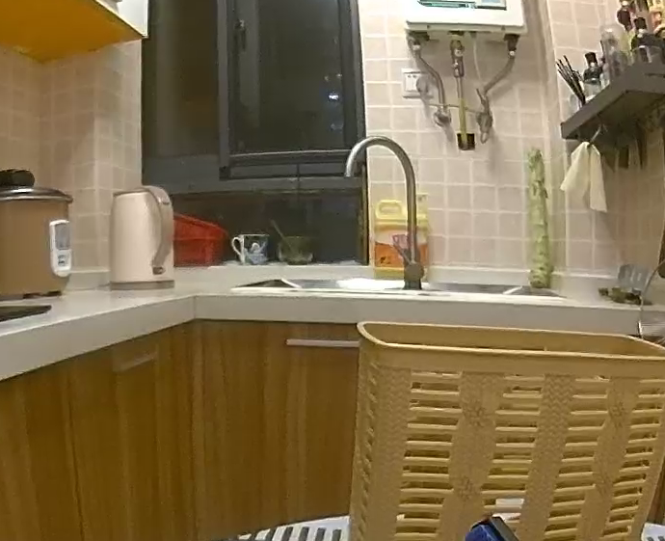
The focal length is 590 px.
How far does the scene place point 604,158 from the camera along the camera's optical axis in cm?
143.0

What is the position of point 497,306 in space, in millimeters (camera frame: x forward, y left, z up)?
(1103, -317, -60)

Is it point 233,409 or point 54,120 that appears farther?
point 54,120

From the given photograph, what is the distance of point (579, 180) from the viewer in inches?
47.60

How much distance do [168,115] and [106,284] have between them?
2.228ft

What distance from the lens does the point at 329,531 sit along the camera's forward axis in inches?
14.63

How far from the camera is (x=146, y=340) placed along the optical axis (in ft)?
3.189

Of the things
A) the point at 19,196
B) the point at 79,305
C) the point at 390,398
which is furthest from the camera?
the point at 19,196

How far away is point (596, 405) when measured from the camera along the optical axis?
28.4cm

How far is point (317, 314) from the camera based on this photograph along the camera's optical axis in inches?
44.98

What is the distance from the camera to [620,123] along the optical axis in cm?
122.3

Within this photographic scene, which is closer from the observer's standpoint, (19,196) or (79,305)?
(79,305)

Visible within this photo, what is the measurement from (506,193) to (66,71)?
4.311ft

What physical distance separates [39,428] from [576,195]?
1124mm

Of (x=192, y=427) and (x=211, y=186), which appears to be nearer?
(x=192, y=427)

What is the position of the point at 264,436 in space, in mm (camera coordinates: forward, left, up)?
(1169, 135, -336)

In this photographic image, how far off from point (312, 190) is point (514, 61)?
0.730 m

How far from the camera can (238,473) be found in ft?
3.870

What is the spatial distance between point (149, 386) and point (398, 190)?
94.8 centimetres

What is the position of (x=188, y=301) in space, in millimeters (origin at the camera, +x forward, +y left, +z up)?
(1140, 282, -58)

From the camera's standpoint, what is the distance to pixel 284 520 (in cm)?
117.2

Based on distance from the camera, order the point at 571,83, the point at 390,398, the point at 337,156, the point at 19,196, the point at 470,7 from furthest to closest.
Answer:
the point at 337,156, the point at 470,7, the point at 571,83, the point at 19,196, the point at 390,398

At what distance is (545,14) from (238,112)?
0.986m
